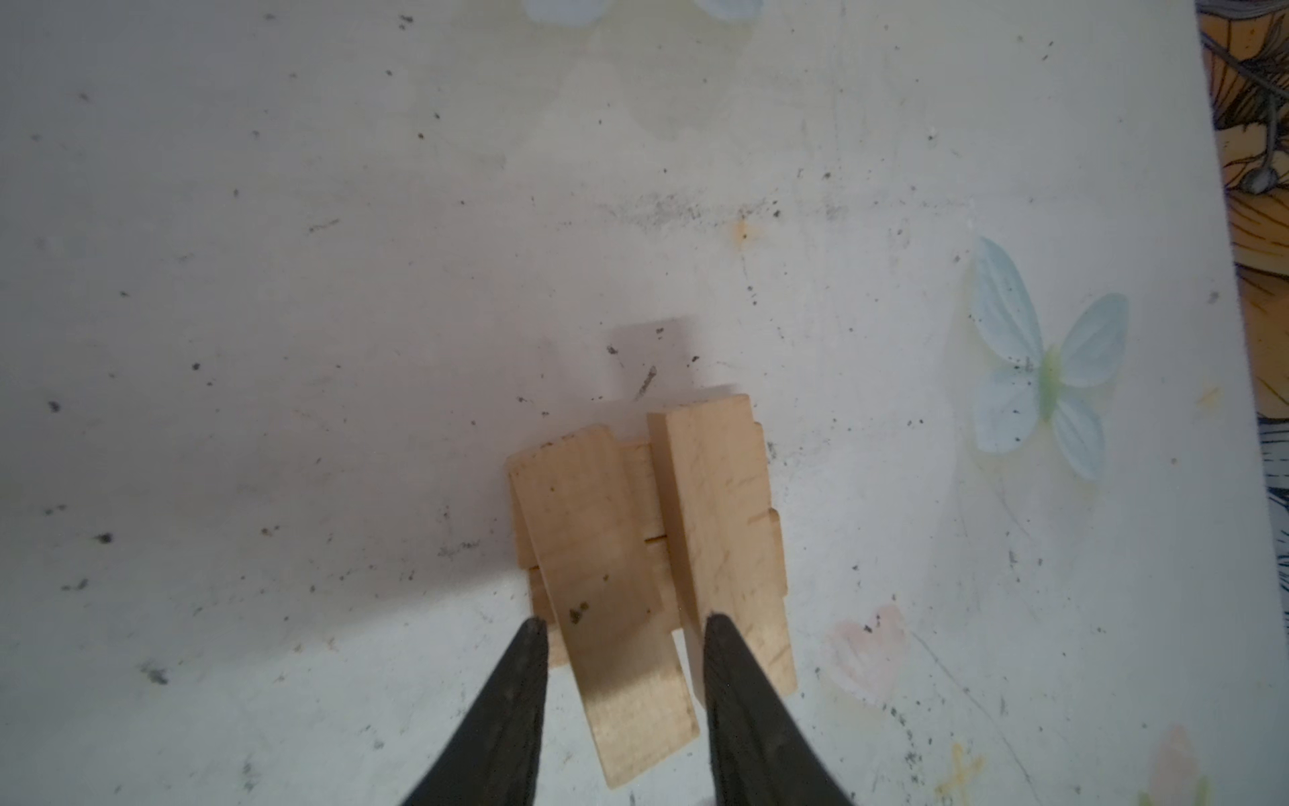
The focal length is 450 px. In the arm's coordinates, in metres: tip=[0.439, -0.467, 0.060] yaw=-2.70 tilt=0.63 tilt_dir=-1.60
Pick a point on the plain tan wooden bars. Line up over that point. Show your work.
Plain tan wooden bars: pixel (599, 545)
Where the gripper would land: (609, 628)
Error right in the picture ≈ -0.003 m
Error up in the picture ≈ 0.018 m
Picture right, in the arm's axes = (cos(yaw), sin(yaw)) = (cos(-2.70), sin(-2.70)) = (-0.904, -0.427)
Picture up, in the arm's axes = (-sin(yaw), cos(yaw)) = (0.427, -0.904)
Move = error right × picture right + error up × picture up = -0.003 × (-0.904, -0.427) + 0.018 × (0.427, -0.904) = (0.010, -0.015) m
Target = tip + move = (0.439, -0.467) + (0.010, -0.015) = (0.449, -0.482) m
Distance to move = √(0.010² + (-0.015)²) = 0.018 m
Lined up already (within 0.02 m)? 0.018 < 0.02, so yes
